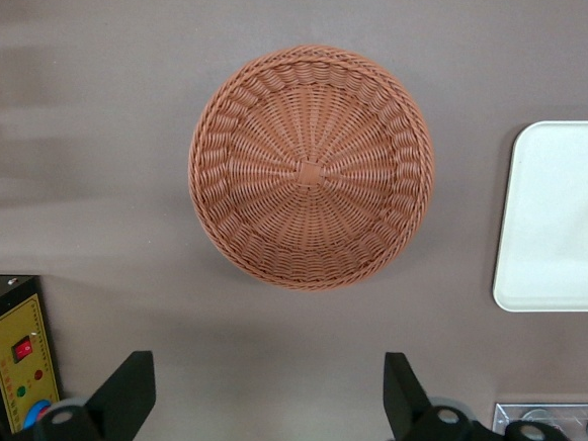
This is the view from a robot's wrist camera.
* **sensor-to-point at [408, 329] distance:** 58 cm
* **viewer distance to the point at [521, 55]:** 48 cm
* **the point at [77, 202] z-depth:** 55 cm
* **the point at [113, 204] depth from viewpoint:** 55 cm
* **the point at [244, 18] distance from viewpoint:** 48 cm
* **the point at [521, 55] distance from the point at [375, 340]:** 43 cm
